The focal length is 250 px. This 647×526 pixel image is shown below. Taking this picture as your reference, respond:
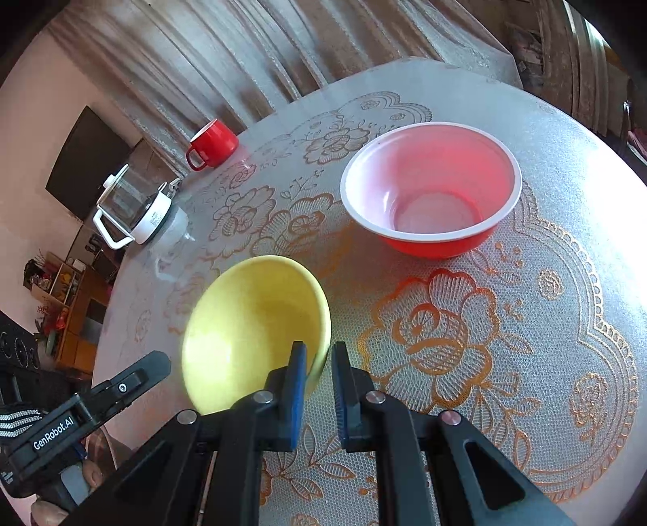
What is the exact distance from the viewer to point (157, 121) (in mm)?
1144

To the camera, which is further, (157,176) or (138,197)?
(157,176)

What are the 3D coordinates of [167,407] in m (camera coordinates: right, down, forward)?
(-0.160, 0.132, 0.204)

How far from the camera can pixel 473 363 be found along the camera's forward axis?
0.11m

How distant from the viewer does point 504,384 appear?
0.325 feet

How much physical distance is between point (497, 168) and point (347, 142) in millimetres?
209

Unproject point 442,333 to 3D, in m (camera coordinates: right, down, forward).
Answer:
(0.073, 0.030, 0.131)

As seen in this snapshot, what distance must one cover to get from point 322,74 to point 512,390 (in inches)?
66.50

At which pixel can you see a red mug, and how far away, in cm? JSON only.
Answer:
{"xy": [212, 144], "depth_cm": 42.6}

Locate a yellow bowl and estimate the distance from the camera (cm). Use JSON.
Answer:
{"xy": [251, 324], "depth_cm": 16.8}

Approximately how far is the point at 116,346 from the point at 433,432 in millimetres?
499

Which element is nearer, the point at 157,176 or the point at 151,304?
the point at 151,304

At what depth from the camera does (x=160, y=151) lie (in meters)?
1.30

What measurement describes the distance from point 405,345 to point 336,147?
0.25 metres

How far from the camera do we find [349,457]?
119 mm

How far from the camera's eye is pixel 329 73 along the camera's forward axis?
1.13 m

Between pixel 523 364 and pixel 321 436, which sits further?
pixel 321 436

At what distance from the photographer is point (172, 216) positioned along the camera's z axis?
0.46 meters

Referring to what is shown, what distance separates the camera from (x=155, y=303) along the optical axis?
314mm
